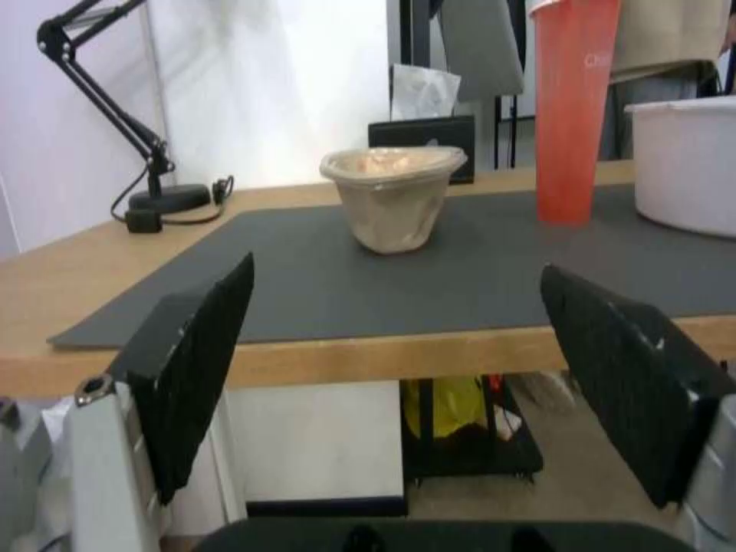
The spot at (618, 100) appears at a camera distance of 115.7 cm.
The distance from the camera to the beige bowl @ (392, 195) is 32.5 cm.
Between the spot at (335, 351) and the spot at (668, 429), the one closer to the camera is the spot at (668, 429).
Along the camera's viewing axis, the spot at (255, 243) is 45.1 cm out.
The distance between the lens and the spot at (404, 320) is 25.8 cm.
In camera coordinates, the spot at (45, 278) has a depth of 40.3 cm.
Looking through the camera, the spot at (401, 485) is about 109.8 cm away.
